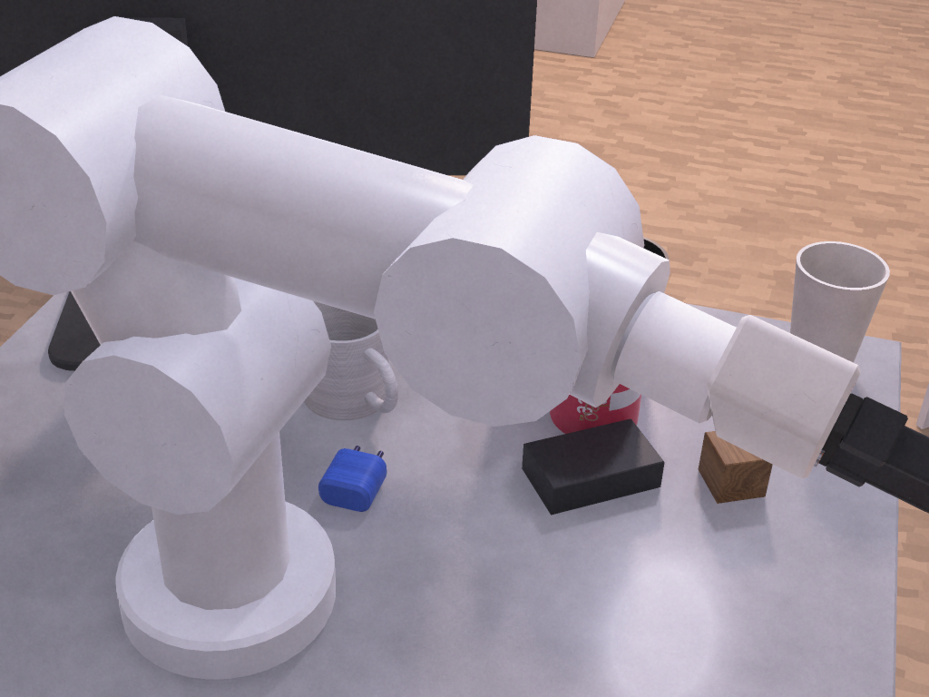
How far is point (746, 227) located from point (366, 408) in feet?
5.471

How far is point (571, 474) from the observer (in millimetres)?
916

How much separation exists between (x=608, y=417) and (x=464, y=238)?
0.410m

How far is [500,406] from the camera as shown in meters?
0.631

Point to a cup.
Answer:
[832, 305]

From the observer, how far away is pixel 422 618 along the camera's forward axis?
0.835m

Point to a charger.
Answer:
(353, 479)

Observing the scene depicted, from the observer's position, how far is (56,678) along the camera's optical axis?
2.581ft

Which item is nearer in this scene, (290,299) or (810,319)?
(290,299)

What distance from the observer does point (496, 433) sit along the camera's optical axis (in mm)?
994

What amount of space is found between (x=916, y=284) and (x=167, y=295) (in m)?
1.969

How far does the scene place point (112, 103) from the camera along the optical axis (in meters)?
0.624

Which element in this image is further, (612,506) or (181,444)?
(612,506)

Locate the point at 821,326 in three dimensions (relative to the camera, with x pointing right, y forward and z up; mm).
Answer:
(294, 1018, 18)

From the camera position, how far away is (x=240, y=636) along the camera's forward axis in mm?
773

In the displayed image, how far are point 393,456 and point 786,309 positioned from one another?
1461mm

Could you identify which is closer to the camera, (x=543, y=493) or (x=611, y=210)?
(x=611, y=210)

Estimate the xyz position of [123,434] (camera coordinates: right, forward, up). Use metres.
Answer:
(-0.191, 0.695, -0.048)

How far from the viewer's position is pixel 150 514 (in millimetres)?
910
